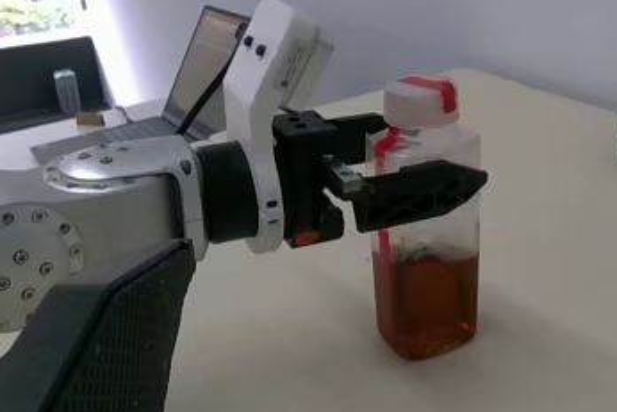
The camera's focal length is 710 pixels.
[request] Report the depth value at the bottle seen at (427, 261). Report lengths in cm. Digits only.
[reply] 37.1
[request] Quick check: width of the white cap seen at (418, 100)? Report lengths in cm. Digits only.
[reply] 3.4
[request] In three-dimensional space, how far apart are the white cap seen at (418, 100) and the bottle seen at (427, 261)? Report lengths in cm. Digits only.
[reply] 9.0
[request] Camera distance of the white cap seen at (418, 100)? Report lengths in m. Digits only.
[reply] 0.328
